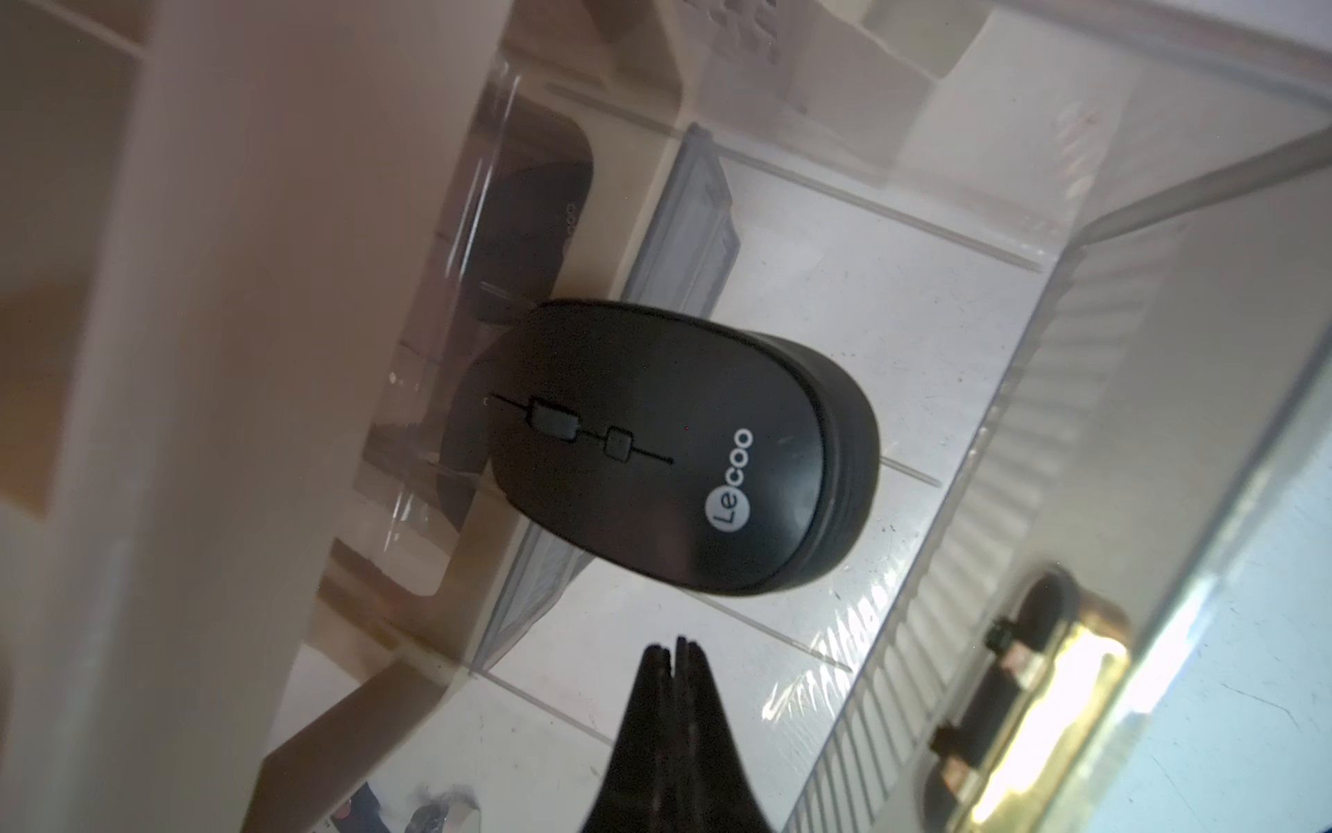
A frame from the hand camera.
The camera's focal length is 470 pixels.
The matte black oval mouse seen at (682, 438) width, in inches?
2.2 in

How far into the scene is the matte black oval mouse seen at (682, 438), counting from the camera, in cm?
10.3 cm

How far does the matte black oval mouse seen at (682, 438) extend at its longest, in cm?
9.7 cm

